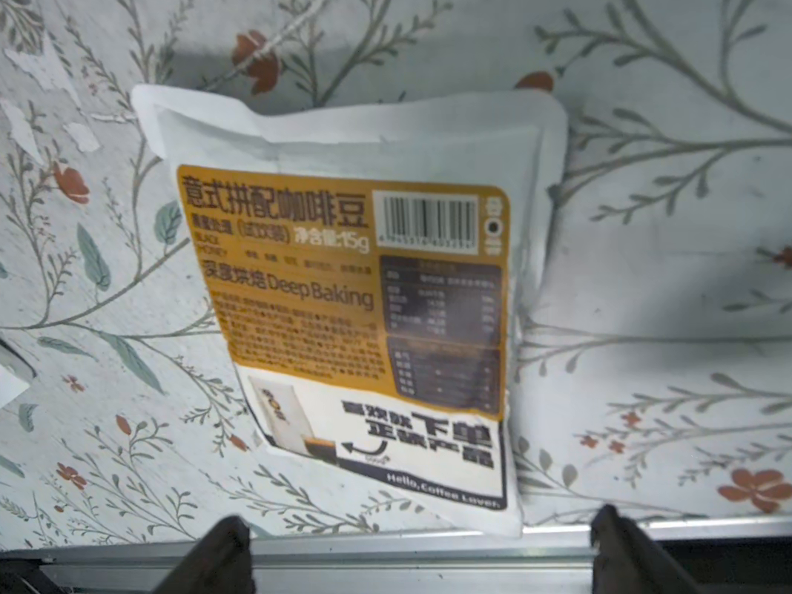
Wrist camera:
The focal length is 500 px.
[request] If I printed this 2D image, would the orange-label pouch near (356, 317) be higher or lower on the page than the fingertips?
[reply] In the 2D image, the orange-label pouch near (356, 317) appears higher than the fingertips.
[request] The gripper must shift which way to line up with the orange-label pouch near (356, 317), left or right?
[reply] Left, as far as I can tell.
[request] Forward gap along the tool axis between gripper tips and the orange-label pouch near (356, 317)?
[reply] 0.046 metres more.
